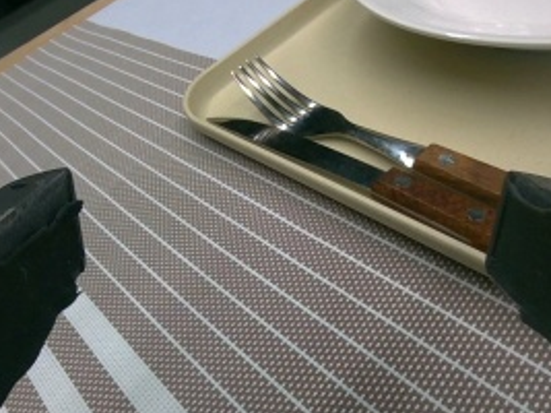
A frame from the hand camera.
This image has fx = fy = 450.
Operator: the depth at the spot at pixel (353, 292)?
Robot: 0.154 metres
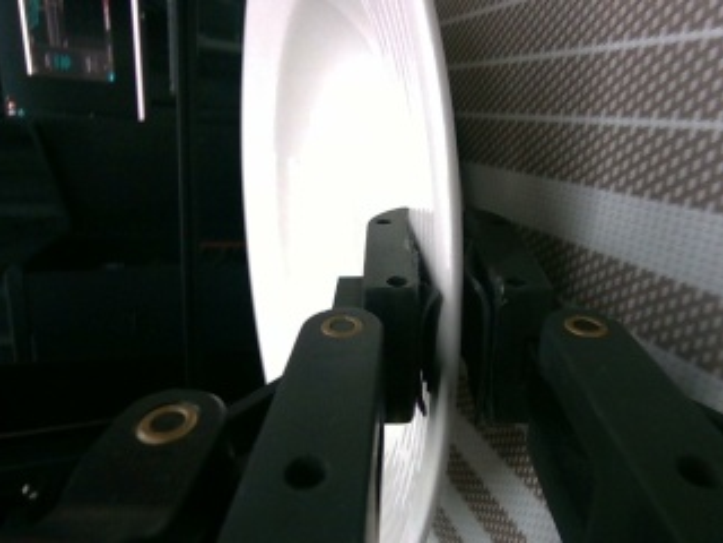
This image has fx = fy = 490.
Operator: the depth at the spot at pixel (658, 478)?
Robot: 0.048 metres
